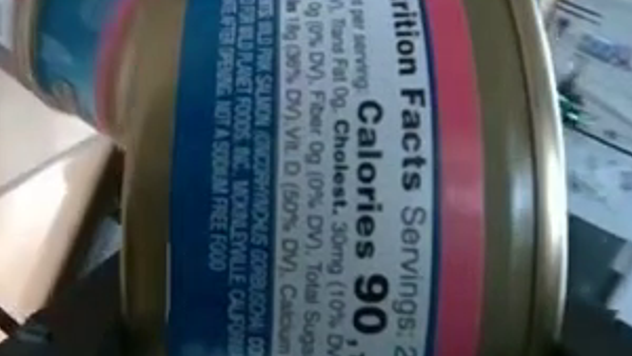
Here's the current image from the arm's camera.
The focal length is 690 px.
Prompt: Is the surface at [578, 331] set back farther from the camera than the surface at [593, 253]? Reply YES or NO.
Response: NO

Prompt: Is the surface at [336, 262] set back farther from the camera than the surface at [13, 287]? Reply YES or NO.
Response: NO

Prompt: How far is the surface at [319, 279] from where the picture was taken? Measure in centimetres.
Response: 7.5

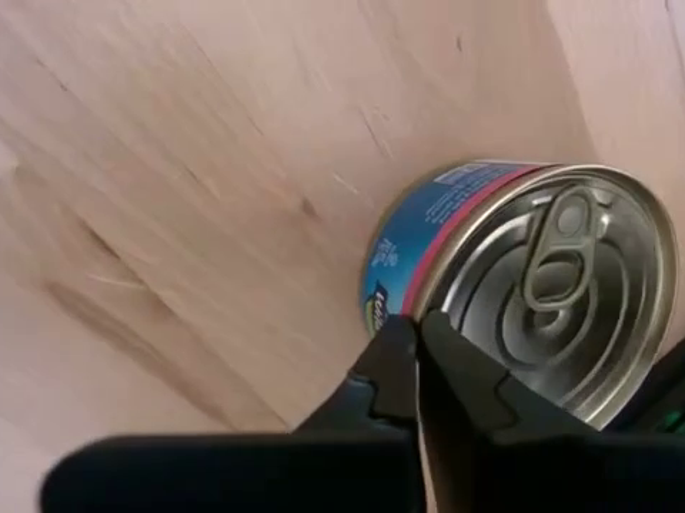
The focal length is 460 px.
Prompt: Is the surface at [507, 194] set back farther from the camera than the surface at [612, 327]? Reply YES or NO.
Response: NO

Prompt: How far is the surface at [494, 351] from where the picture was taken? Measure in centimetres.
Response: 12.0

